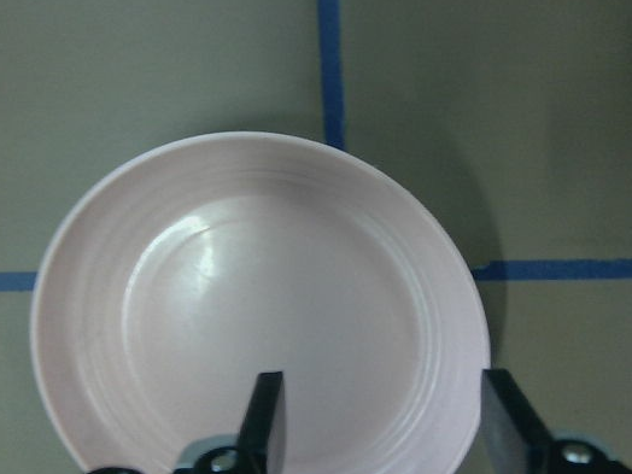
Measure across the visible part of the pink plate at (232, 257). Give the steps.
Actual span ≈ 21.8 cm
Edges: (33, 299), (484, 319)
Apparent span = √((484 - 33)² + (319 - 299)²) = 451 px
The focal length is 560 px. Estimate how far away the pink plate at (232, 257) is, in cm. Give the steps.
Depth = focal length × actual span / apparent span = 560 × 21.8 / 451 = 27.1 cm
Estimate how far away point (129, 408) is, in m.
0.294
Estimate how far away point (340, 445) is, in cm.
30.6
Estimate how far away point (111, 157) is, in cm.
29.1
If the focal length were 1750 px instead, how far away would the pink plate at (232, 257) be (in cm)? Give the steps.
Depth = focal length × actual span / apparent span = 1750 × 21.8 / 451 = 84.6 cm
